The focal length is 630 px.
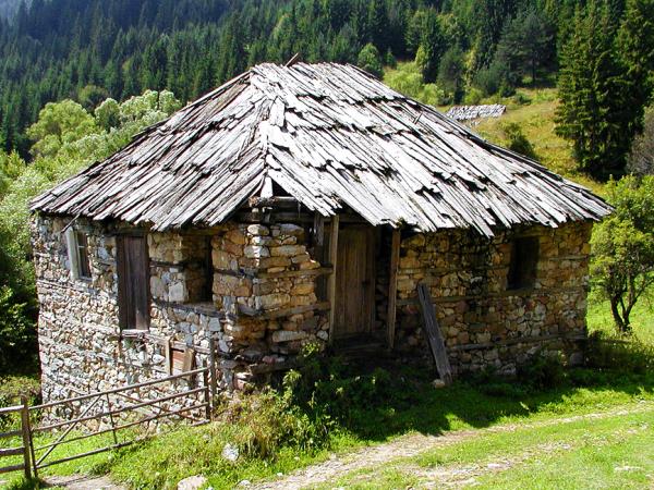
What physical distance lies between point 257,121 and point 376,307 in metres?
3.80

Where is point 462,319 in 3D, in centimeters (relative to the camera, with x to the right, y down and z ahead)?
(242, 133, 1126)

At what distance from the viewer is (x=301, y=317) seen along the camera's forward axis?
9.48m

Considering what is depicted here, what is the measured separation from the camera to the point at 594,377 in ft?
38.0

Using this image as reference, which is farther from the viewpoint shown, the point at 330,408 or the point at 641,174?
the point at 641,174

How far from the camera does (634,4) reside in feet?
154

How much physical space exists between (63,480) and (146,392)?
283cm

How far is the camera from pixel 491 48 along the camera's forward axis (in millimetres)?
74500

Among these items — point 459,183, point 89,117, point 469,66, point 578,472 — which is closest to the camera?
point 578,472

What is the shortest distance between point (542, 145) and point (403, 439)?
38.0 m

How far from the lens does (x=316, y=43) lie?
7644 cm

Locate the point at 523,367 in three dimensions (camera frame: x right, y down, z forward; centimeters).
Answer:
(350, 218, 1124)

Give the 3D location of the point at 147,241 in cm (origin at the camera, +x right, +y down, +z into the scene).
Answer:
(-300, -6, 1058)

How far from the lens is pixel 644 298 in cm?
2212

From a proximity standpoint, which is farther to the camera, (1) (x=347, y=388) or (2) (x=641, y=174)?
(2) (x=641, y=174)

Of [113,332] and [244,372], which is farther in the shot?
[113,332]

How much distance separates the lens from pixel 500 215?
10578mm

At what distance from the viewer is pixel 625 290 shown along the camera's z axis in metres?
17.5

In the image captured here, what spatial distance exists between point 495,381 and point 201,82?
192ft

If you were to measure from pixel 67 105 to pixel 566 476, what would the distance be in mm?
59417

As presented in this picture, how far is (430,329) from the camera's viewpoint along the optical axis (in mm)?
10445

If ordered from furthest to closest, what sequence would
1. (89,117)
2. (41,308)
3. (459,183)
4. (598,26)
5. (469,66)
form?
1. (469,66)
2. (89,117)
3. (598,26)
4. (41,308)
5. (459,183)

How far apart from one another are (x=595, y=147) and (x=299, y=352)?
34.5m
